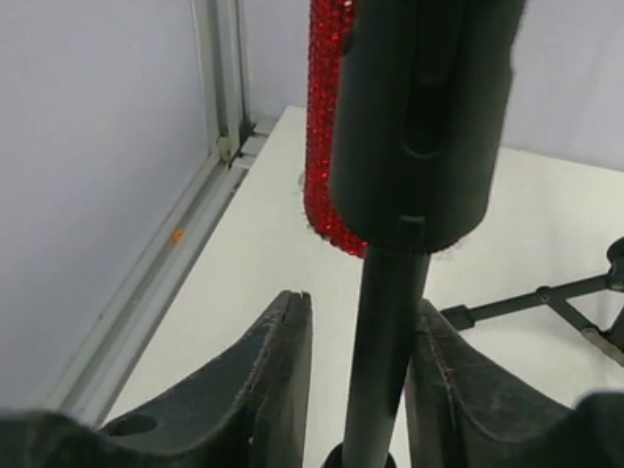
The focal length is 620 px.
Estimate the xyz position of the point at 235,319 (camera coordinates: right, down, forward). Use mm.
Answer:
(-45, 51, 378)

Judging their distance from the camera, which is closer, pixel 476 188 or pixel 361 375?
pixel 476 188

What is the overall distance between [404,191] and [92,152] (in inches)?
13.25

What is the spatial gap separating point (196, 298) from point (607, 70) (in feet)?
1.085

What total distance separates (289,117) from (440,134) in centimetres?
46.6

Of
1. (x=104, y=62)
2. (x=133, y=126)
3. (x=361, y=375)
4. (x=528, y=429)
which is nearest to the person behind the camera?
(x=528, y=429)

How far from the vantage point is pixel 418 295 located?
0.339 ft

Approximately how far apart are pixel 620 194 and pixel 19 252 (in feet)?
1.363

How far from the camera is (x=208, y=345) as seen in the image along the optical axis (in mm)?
365

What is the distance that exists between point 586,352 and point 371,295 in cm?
30.7

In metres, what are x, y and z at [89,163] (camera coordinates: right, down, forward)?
(-0.132, -0.042, 0.382)

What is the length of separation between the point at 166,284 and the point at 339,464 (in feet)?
0.957

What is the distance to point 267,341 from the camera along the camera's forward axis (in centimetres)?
11.1

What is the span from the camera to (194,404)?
8.3 cm

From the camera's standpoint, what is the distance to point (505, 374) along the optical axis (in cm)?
9.3

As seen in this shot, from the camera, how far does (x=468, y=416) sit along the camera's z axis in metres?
0.075

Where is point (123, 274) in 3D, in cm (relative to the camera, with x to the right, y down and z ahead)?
(-13.1, 2.9, 44.9)

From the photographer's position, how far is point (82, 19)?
1.128 ft

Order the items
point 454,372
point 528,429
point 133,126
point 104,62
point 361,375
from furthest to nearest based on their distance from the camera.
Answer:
1. point 133,126
2. point 104,62
3. point 361,375
4. point 454,372
5. point 528,429

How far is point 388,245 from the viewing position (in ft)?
0.280

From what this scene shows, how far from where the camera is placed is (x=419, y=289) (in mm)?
102

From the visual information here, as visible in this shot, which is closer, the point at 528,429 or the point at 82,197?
the point at 528,429

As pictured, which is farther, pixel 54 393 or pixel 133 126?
pixel 133 126
